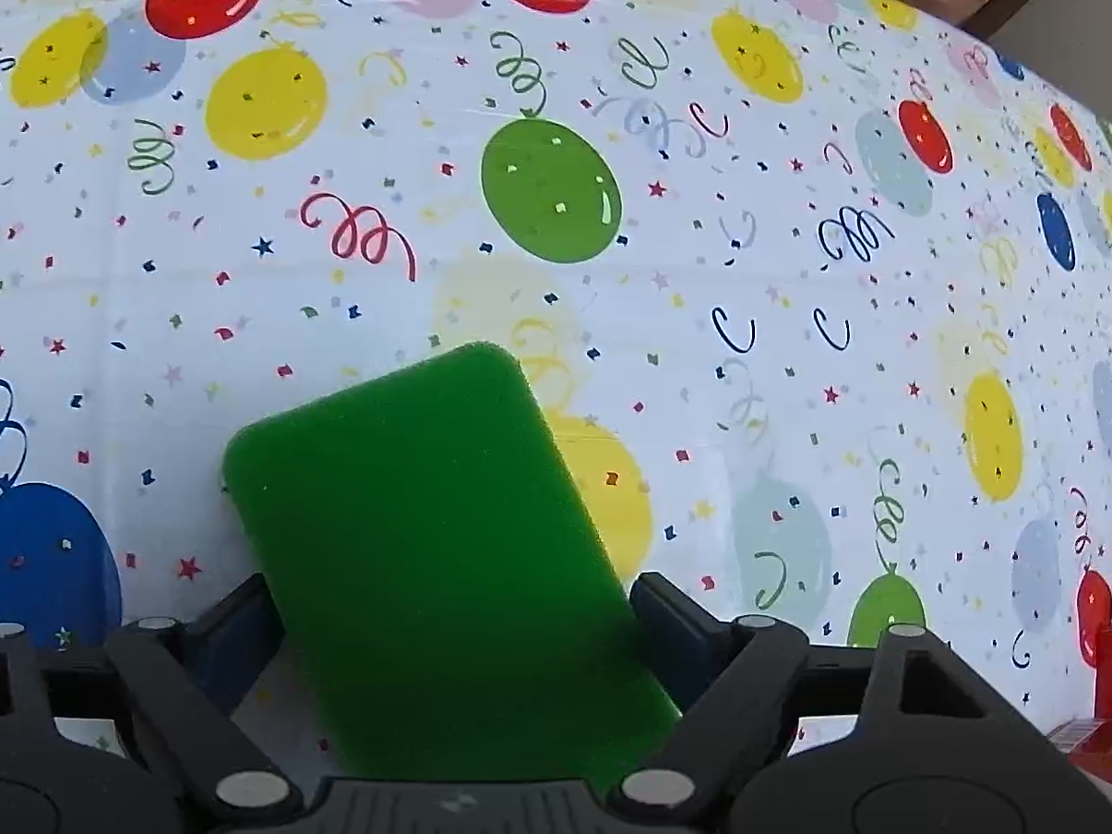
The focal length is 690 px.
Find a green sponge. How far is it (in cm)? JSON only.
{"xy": [427, 536], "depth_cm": 12.9}
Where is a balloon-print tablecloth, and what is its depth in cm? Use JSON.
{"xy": [280, 249], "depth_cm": 18.3}
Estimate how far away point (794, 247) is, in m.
0.212
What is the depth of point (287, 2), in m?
0.205
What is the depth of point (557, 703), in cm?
12.4
